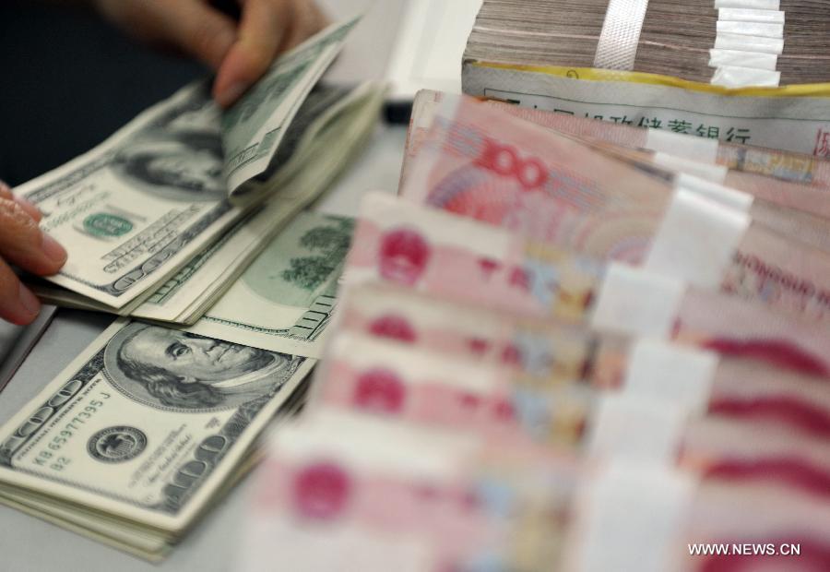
[request] Report the depth value at the stack of us dollar bill at pixel (197, 186).
[reply] 36.1 centimeters.
[request] Along the viewing direction, how far away is the spot at pixel (522, 66)?
[reply] 29.8 centimeters.
[request] Say which is more distant from the camera: the spot at pixel (213, 282) or the spot at pixel (187, 113).
[reply] The spot at pixel (187, 113).
[request] Estimate depth: the spot at pixel (668, 423).
[reply] 20.3 centimeters.
[request] Any idea how far the spot at pixel (187, 113) is from the stack of us dollar bill at pixel (197, 186)?
[reply] 5.2 centimeters.
[request] How far do you reckon the spot at pixel (668, 423) is from the spot at pixel (522, 66)?
[reply] 13.2 centimeters.
